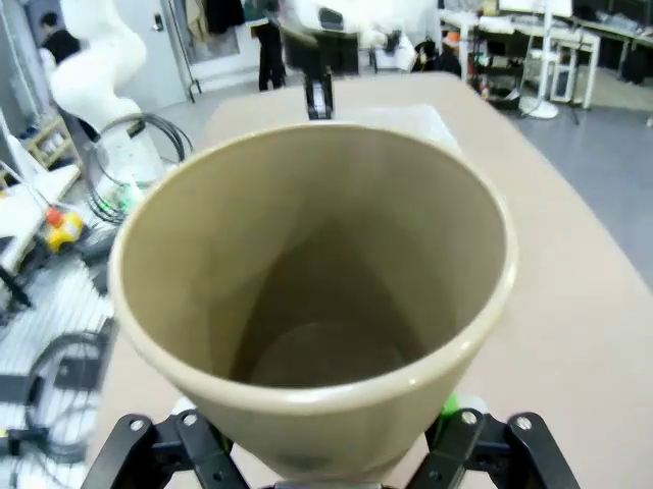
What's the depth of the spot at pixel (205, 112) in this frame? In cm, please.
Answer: 317.2
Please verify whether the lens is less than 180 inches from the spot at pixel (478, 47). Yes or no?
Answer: yes
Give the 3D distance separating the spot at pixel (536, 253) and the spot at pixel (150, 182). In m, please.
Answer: 0.755
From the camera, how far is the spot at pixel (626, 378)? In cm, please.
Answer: 24.6
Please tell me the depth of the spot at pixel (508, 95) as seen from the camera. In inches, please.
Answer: 94.3
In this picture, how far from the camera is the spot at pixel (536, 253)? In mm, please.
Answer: 368
